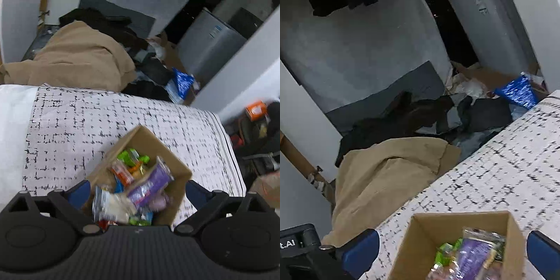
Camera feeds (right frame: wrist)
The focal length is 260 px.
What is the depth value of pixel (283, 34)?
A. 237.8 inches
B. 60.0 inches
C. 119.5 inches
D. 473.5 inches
B
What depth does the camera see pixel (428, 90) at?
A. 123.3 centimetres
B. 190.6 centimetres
B
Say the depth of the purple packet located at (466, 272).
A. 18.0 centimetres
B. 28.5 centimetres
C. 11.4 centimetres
B
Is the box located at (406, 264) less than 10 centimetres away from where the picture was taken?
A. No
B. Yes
A
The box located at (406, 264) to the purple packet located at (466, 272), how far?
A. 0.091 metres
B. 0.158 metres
A
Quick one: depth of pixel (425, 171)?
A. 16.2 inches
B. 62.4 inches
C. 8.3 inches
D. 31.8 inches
D
